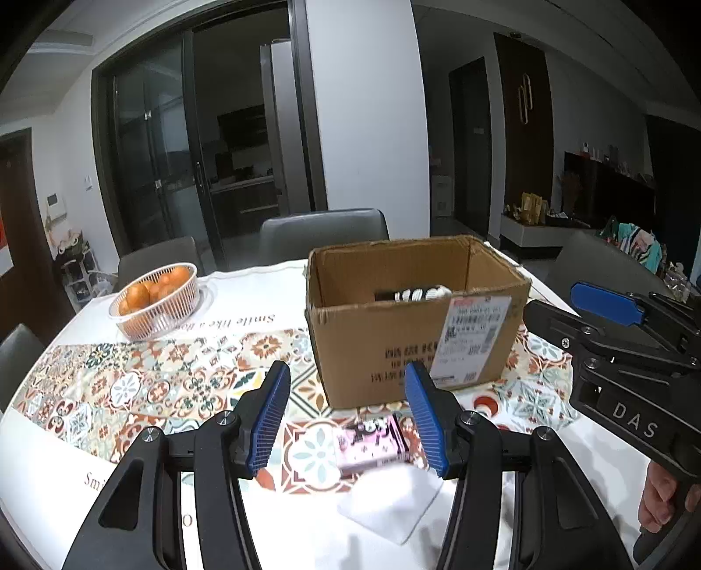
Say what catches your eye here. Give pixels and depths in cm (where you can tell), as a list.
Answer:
- white cloth [390,500]: 20.5 cm
- pink patterned packet [370,443]: 23.7 cm
- black-and-white sock [421,293]
- open cardboard box [394,342]: 25.1 cm

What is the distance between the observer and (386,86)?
3.556 ft

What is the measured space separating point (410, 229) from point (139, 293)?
1.397 meters

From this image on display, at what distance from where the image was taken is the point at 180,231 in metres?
1.521

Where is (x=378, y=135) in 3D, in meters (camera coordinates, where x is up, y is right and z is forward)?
(0.857, 0.166, 1.231)

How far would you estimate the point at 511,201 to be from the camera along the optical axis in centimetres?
215.1

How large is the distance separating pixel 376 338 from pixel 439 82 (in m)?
3.907

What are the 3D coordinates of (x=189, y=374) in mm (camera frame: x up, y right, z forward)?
(-124, -259, 375)

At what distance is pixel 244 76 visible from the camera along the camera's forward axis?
233.8 centimetres

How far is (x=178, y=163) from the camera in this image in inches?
50.44

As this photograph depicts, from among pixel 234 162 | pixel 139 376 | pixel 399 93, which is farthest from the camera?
pixel 234 162

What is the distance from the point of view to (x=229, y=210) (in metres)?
3.136

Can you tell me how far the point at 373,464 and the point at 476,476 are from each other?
209 millimetres

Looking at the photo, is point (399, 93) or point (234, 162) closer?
point (399, 93)

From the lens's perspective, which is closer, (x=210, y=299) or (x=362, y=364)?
(x=362, y=364)

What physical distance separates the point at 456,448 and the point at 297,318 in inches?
17.11

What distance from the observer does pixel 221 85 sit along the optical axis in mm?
2367

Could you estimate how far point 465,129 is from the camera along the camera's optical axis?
8.426 feet
